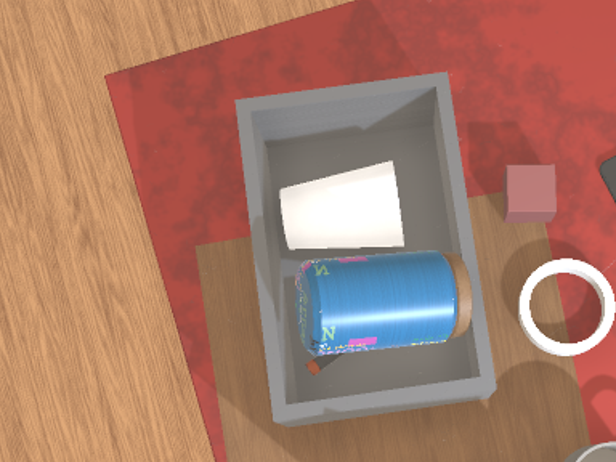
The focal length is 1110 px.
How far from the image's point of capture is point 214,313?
1133 mm

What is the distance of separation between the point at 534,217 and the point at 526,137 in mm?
95

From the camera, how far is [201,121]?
1178 mm

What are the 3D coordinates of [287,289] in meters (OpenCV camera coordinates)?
(-0.020, 0.059, 1.128)

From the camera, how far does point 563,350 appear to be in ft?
3.50

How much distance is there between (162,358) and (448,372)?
31.28 inches

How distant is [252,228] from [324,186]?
92 millimetres

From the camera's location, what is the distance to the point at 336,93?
104.5cm

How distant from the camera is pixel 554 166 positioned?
3.556ft

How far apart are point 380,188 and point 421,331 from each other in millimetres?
155

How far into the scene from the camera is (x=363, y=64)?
1.18 meters

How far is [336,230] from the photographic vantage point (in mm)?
1066

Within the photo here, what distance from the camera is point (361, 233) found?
3.497 ft

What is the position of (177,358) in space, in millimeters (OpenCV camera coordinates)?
(-207, 203, 1793)
